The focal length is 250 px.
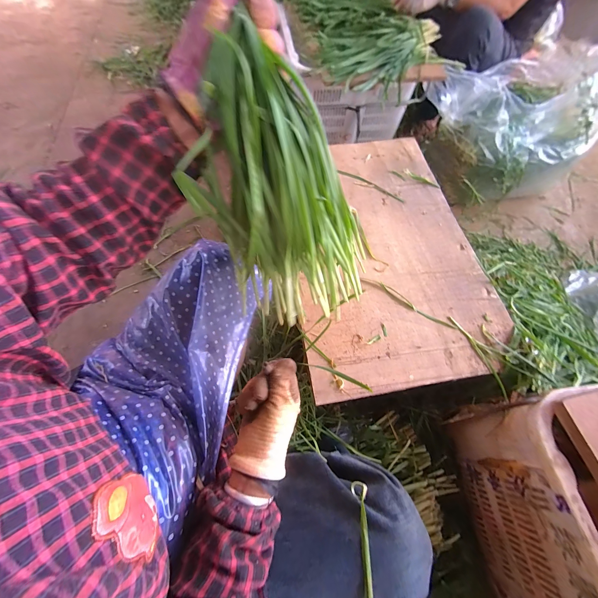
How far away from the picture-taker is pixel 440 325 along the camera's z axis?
0.55 meters

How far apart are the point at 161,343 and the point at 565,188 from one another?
1693mm

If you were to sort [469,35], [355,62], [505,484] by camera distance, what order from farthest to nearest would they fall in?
1. [469,35]
2. [355,62]
3. [505,484]

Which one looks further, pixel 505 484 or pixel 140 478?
pixel 505 484

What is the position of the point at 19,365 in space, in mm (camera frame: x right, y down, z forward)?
(-254, 60, 231)

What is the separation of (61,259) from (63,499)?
0.649ft

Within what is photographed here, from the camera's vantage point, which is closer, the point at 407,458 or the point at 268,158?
the point at 268,158

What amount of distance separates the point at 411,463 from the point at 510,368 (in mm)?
282

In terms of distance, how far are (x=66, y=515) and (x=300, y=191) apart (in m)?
0.30

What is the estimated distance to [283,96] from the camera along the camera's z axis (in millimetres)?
221

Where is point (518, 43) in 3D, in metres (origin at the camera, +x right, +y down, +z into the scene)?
(0.886, -1.030, 1.025)

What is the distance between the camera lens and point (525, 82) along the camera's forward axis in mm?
1008

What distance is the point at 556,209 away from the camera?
1.08m

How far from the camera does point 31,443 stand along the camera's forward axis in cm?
17.6

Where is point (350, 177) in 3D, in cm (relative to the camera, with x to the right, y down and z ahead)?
(14.5, -34.2, 71.5)

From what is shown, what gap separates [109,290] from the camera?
0.964 feet

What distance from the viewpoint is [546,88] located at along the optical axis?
0.94m

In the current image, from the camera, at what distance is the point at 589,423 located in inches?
14.38

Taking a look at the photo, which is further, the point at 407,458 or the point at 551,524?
the point at 407,458

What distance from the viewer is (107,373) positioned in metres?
0.36

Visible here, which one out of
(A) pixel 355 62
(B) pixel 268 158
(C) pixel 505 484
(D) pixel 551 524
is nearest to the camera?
(B) pixel 268 158

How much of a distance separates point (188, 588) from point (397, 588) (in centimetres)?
20.3

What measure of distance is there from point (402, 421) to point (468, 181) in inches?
34.43
